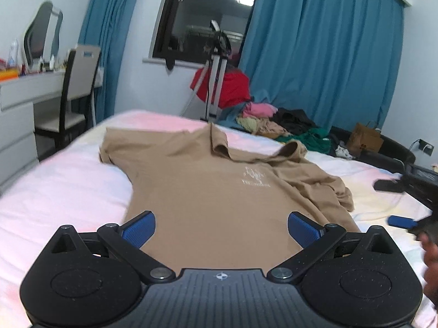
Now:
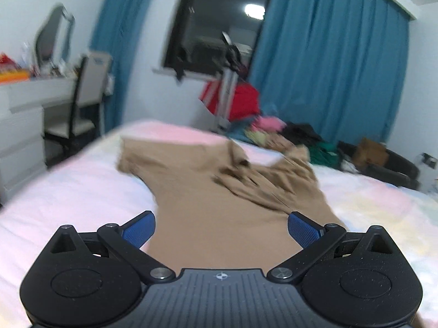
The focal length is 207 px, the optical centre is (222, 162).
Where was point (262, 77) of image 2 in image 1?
[253, 64]
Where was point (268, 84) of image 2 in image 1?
[259, 71]
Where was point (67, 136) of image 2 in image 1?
[58, 130]
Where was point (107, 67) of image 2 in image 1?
[97, 60]
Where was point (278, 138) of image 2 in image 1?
[270, 125]
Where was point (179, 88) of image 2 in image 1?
[169, 77]
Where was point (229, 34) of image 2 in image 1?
[218, 21]
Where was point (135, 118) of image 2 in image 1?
[125, 109]
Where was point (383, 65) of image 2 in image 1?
[376, 51]
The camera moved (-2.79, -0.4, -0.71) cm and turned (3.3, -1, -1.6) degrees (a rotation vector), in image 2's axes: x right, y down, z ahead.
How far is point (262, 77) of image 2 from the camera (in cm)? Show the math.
Match in image 1: (253, 64)
Lens distortion: too large to triangulate
Depth ≈ 153.0 cm
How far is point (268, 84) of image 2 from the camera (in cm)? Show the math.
Match in image 1: (259, 71)
Lens distortion: too large to triangulate
Depth ≈ 154.3 cm
